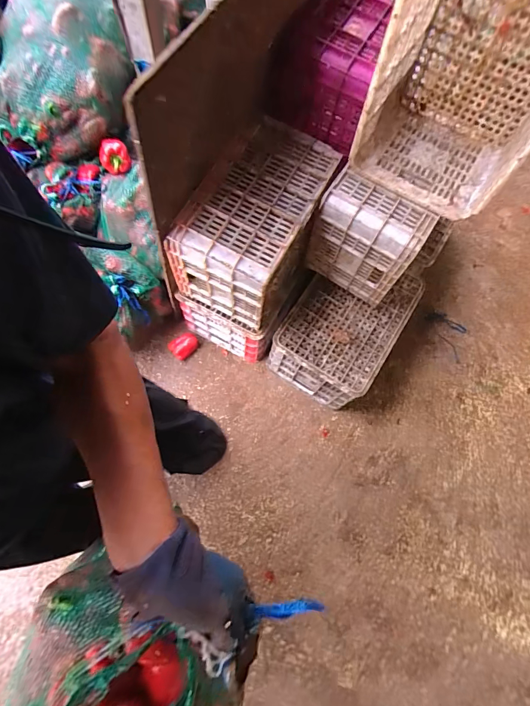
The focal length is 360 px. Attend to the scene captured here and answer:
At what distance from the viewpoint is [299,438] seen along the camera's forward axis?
1.39 metres

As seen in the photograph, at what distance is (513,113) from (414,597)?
149.0cm

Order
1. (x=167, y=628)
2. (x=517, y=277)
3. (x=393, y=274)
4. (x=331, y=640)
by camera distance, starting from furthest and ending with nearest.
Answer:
1. (x=517, y=277)
2. (x=331, y=640)
3. (x=393, y=274)
4. (x=167, y=628)

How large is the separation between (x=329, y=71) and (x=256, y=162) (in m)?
0.27

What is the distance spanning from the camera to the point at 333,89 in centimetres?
93.3

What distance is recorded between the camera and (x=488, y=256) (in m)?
1.69

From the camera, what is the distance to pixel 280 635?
1199 mm

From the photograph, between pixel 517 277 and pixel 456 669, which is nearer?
pixel 456 669

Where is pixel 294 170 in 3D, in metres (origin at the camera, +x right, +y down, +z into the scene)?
(0.079, -0.500, 0.979)

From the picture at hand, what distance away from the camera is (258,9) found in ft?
2.24

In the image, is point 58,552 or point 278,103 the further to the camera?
point 278,103

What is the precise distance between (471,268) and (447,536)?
1135 millimetres

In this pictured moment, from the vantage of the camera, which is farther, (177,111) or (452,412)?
(452,412)

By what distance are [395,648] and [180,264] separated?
1403 mm

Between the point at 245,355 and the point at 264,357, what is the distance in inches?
3.31

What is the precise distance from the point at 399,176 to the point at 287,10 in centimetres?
46.5

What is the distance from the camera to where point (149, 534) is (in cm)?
31.3

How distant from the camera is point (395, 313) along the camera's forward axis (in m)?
1.25

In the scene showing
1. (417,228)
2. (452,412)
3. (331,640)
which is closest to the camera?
(417,228)

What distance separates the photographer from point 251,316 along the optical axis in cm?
108.3

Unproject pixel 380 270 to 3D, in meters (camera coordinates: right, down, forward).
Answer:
(0.332, -0.238, 1.038)

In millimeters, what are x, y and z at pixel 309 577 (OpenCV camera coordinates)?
(152, 778, 1259)

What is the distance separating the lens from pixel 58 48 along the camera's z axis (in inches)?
39.35
